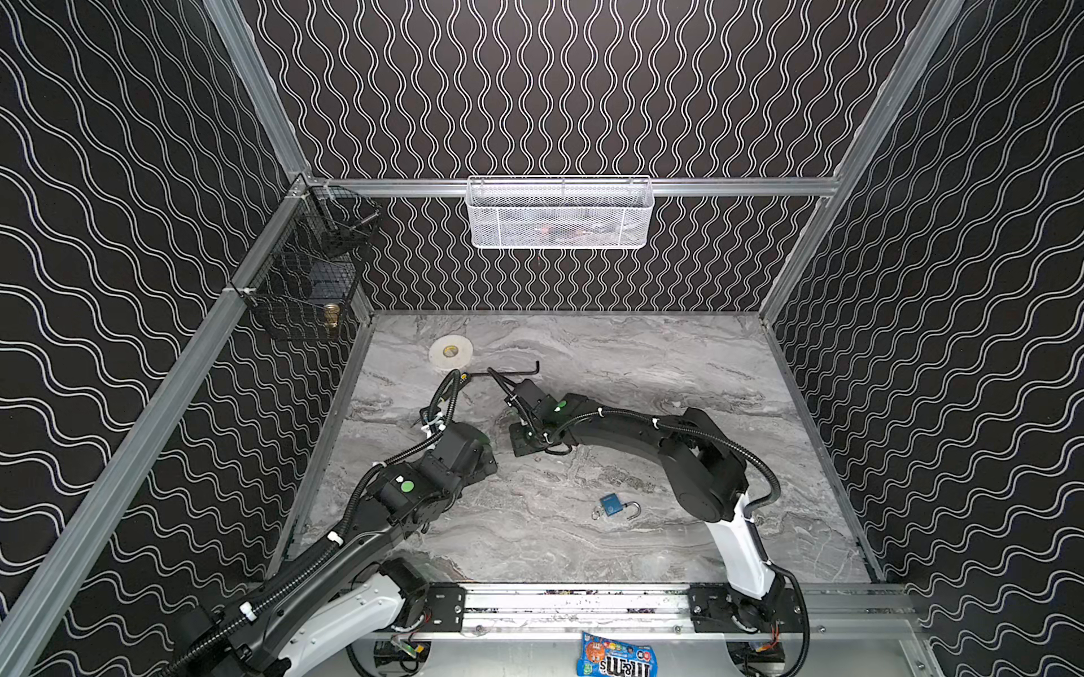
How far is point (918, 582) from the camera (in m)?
0.754
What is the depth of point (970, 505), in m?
0.645
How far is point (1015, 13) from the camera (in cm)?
59.9
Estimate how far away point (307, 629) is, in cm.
51.4
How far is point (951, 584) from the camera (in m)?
0.681
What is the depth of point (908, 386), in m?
0.758
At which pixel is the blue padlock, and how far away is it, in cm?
(611, 504), 87.4 cm
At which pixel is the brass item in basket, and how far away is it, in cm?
(331, 310), 82.6 cm
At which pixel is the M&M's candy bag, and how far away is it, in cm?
(598, 656), 70.1 cm
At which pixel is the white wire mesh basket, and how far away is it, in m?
(556, 212), 0.615 m
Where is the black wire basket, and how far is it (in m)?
(302, 282), 0.956 m
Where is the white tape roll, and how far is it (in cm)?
(449, 352), 112.9 cm
